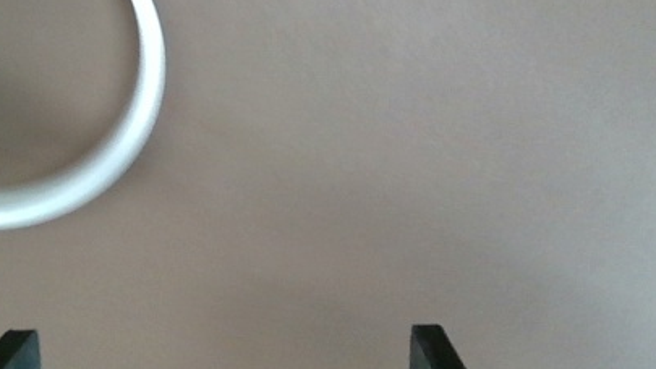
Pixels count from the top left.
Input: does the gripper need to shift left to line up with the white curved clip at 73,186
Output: Yes
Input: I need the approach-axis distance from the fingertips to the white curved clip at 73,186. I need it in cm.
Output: 14.0
